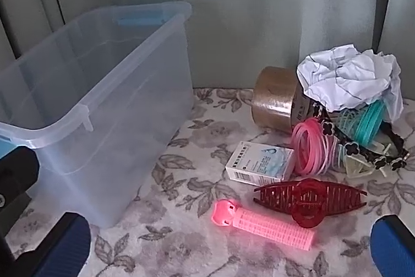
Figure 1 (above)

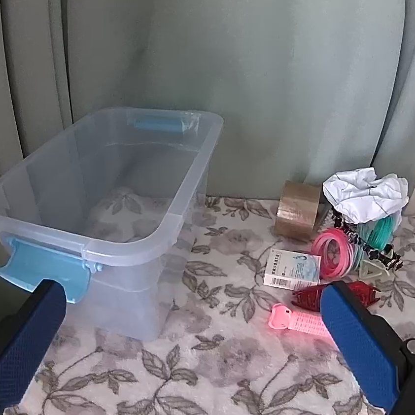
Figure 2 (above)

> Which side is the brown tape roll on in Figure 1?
right
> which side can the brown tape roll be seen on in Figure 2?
right
